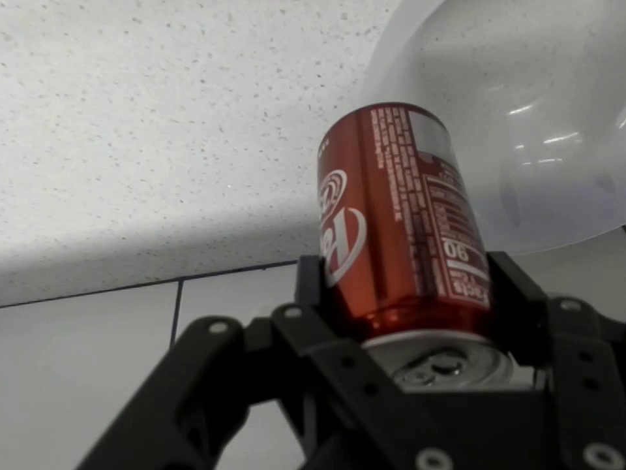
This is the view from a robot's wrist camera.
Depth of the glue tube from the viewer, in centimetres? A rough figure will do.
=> Not in frame
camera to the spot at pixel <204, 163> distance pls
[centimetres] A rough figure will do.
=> 35 centimetres
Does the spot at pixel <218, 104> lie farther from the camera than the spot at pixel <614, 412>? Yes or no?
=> Yes
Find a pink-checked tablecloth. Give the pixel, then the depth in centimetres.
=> No pink-checked tablecloth in view
